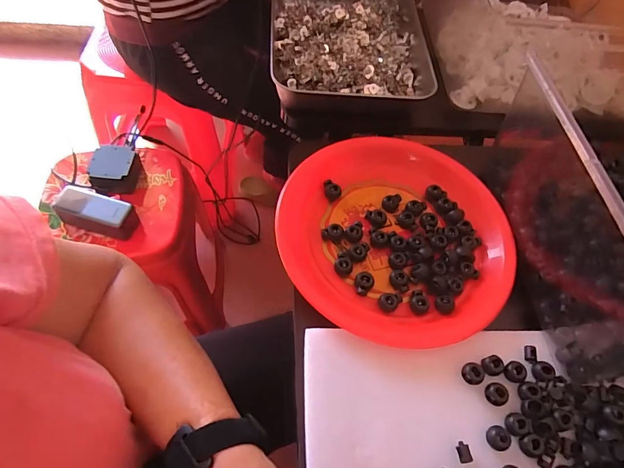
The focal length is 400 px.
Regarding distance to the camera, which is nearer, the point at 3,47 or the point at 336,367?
the point at 336,367

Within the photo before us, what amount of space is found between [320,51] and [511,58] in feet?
0.853

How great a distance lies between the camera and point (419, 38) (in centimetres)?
57.1

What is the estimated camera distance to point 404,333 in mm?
349

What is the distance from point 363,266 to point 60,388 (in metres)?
0.260

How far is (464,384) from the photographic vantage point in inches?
13.09

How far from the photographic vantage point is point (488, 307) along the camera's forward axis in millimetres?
364

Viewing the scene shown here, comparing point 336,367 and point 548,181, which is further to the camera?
point 548,181

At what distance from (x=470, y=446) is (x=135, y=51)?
851 millimetres

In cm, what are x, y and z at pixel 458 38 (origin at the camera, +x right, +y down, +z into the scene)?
(19.9, -26.6, 55.0)

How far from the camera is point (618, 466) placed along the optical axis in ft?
0.980

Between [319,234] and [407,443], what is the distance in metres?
0.199

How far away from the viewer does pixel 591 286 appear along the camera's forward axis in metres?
0.362

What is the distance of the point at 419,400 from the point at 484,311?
0.340 feet

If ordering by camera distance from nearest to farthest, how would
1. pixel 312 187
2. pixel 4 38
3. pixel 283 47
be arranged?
pixel 312 187 → pixel 283 47 → pixel 4 38

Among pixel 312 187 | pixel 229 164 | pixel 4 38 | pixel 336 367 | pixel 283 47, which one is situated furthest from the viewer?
pixel 4 38

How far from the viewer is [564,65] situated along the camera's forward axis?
0.524m

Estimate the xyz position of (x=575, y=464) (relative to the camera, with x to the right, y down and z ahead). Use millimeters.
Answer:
(202, 177, 307)

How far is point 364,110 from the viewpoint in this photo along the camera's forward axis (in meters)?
0.483

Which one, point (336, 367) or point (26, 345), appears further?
point (336, 367)

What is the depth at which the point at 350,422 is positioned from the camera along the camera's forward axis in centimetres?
30.9

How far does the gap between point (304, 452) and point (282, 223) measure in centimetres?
19.4

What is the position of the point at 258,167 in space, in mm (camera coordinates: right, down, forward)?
(-170, -210, 1280)
